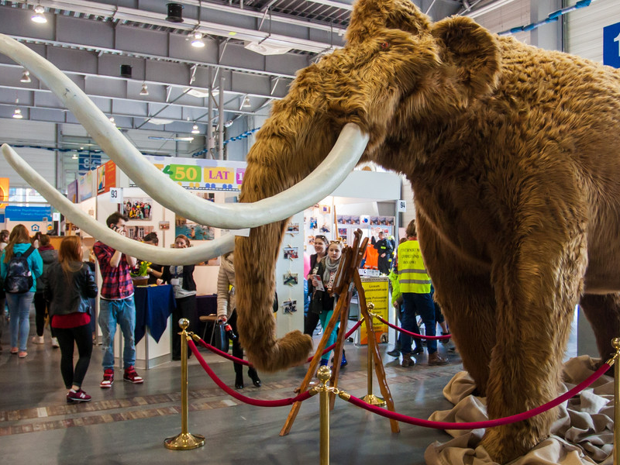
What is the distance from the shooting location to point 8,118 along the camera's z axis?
19609 millimetres

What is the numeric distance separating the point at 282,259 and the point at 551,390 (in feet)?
17.5

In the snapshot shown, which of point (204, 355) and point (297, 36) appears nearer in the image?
point (204, 355)

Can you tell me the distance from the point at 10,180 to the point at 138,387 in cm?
2104

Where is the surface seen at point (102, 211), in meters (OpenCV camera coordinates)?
(-2.85, -0.29, 7.60)

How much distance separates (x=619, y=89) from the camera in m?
2.92

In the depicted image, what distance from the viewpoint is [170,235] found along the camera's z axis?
8.52 metres

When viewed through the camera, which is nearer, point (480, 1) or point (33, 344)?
point (33, 344)

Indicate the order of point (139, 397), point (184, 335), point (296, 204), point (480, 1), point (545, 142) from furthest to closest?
point (480, 1)
point (139, 397)
point (184, 335)
point (545, 142)
point (296, 204)

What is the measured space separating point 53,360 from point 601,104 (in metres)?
6.66

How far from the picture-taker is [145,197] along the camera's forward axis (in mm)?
8439

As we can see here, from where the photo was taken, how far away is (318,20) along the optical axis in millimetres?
11483

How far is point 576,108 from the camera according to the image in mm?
2714

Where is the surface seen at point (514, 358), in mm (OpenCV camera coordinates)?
(944, 579, 2500)

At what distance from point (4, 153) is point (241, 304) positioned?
3.45 feet

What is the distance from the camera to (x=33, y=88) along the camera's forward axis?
15.2 m

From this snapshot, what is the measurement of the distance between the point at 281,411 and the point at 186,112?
18.3 metres

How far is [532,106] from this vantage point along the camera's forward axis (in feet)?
8.89

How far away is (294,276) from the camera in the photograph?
7.60 meters

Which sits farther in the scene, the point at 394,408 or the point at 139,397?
the point at 139,397

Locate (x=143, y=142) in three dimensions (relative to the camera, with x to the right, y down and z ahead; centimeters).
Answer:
(-757, -412, 2515)

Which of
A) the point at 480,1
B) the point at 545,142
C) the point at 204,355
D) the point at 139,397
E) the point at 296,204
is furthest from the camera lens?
the point at 480,1

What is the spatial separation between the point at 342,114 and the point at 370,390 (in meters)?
3.09
